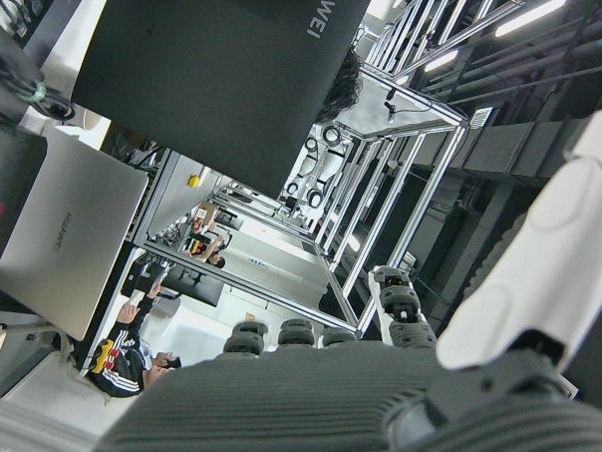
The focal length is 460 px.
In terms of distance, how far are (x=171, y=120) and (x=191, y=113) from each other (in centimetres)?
2.9

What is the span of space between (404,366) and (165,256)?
224.6 cm

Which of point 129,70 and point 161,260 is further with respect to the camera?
point 161,260

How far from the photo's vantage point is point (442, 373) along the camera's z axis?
87 mm

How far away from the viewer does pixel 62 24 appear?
0.687 meters

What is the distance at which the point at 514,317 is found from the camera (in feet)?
0.272

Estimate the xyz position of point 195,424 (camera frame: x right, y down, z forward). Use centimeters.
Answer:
(-1.9, 3.7, 8.5)

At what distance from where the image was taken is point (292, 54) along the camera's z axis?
0.608m

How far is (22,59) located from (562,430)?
28.09 inches

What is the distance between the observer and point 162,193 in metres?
2.108

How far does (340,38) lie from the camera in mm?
608

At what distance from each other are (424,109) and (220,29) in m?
1.680

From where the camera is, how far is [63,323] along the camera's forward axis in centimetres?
81.7

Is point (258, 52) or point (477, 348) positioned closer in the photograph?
point (477, 348)

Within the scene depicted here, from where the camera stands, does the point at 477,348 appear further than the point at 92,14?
No

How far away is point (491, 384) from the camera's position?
80mm

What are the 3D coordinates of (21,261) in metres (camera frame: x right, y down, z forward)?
(-0.496, 0.064, 0.822)

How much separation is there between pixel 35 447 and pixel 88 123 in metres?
0.494

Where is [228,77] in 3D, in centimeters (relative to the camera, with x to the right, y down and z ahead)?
(-9.5, -19.6, 61.2)

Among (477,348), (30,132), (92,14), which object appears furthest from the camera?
(92,14)

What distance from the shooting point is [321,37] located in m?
0.607

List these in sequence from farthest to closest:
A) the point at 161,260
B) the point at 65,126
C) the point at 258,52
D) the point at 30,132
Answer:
the point at 161,260 → the point at 65,126 → the point at 30,132 → the point at 258,52

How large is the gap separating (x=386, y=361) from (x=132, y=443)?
0.179 feet
